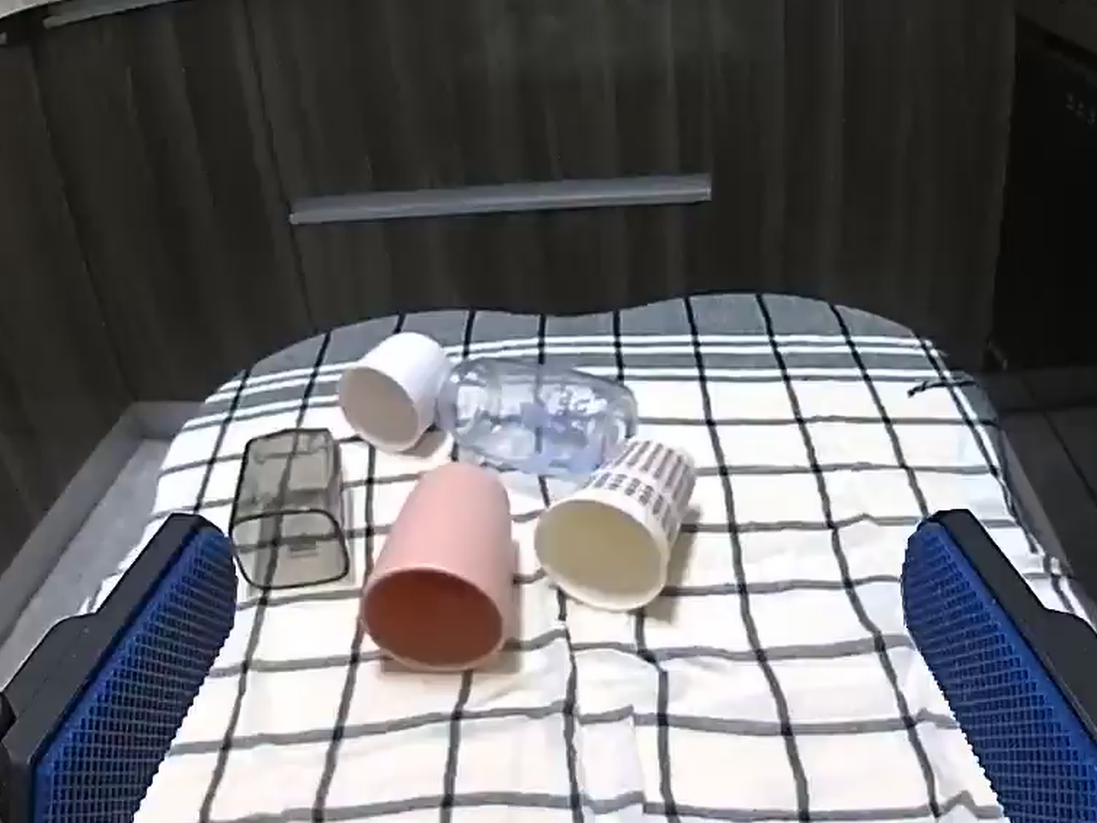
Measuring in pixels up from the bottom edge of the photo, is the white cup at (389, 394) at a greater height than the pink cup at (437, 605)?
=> yes
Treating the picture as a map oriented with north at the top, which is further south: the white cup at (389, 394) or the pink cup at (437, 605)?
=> the pink cup
